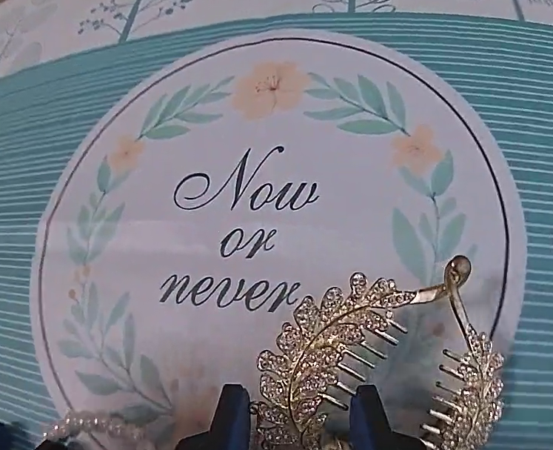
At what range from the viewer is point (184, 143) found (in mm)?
192

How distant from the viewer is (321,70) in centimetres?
18.9

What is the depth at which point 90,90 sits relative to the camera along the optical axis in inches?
8.96

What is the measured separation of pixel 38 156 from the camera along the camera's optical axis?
22.0 centimetres

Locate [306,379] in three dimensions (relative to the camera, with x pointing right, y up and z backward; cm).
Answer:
(0.9, -4.4, -12.4)

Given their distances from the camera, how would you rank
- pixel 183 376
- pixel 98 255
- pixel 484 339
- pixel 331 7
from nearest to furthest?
pixel 484 339, pixel 183 376, pixel 98 255, pixel 331 7

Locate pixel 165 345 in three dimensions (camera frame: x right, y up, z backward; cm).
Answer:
(-4.1, -4.3, -15.9)

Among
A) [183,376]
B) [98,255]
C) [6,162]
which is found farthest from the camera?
[6,162]

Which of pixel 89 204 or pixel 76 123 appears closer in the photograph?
pixel 89 204

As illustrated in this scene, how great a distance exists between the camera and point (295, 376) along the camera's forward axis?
125 millimetres

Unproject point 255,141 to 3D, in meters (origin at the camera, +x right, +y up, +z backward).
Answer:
(-0.008, 0.034, -0.183)

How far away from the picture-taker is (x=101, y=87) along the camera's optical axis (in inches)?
8.87

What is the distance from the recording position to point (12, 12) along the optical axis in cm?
31.0

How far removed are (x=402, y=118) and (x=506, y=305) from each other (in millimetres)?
81

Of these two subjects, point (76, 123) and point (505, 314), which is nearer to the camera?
point (505, 314)

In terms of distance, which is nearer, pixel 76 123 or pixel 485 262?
pixel 485 262

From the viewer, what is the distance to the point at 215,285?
0.163m

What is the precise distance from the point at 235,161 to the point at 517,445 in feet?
0.481

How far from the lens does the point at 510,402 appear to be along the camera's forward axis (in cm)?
12.1

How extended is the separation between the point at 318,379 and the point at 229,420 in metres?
0.035

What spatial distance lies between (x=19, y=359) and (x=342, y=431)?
147 millimetres

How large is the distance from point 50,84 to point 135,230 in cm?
13.3

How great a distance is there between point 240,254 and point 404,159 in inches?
2.75
